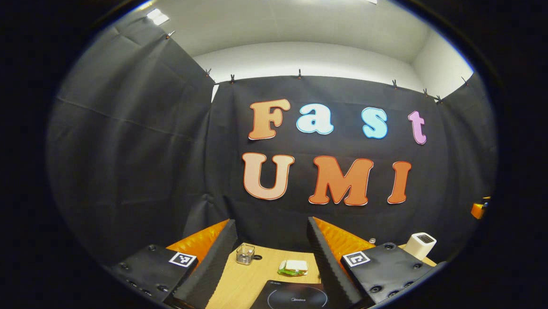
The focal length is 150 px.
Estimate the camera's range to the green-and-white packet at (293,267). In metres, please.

0.493

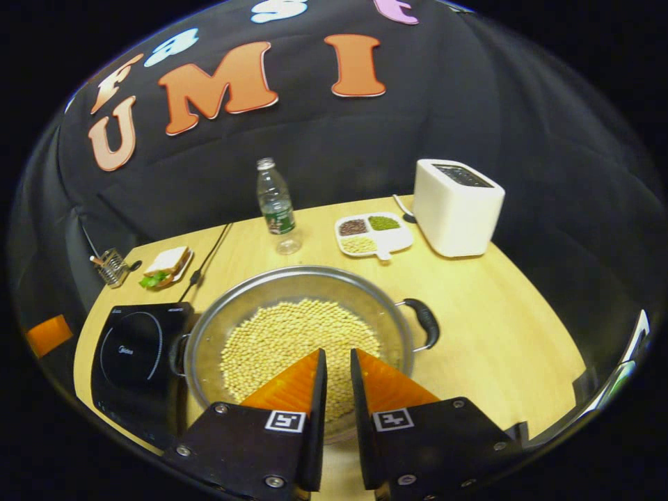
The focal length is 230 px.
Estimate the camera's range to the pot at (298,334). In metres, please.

0.283

